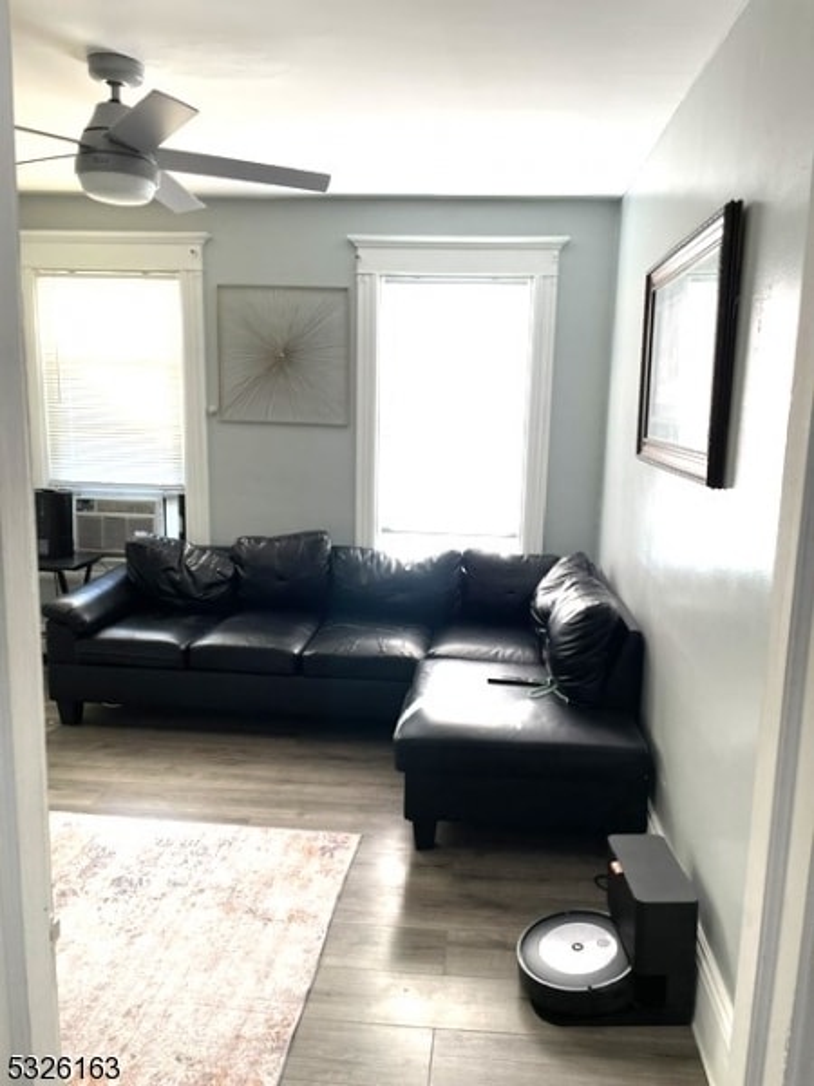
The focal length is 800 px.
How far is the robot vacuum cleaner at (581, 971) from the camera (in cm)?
214.6
